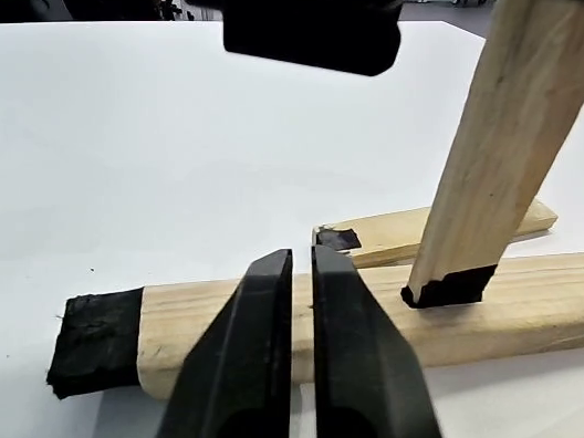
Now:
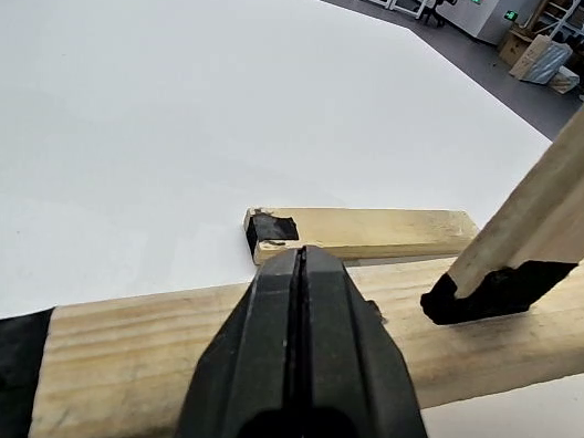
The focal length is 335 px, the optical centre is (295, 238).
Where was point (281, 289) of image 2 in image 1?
on the gripper
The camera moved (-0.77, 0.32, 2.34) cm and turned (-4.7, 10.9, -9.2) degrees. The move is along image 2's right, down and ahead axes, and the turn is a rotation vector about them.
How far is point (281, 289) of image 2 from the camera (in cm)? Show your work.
Match in image 1: it moves with the camera, so can't triangulate
Depth by eye ≈ 7.7 cm
